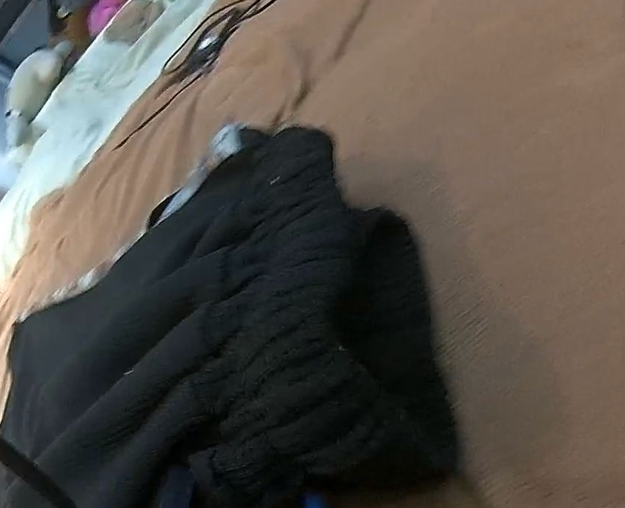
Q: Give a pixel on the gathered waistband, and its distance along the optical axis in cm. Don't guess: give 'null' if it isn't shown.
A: (290, 381), 10 centimetres
